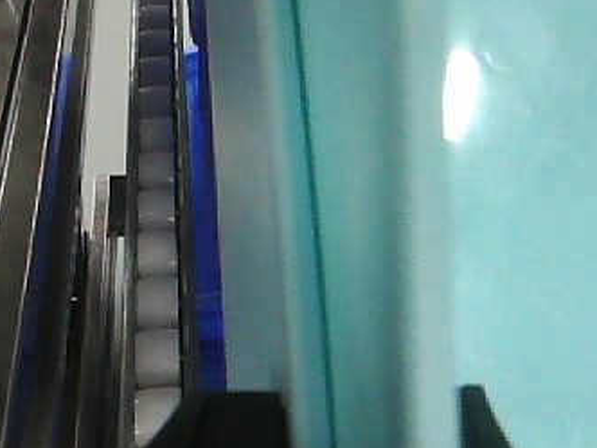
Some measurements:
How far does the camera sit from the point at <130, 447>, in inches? 17.1 in.
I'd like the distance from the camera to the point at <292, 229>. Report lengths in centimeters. 9.2 cm.
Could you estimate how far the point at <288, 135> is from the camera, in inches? 3.7 in.
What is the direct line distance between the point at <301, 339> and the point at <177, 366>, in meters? 0.386 m.
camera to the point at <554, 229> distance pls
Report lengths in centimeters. 19.8 cm.
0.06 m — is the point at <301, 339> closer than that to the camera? No.
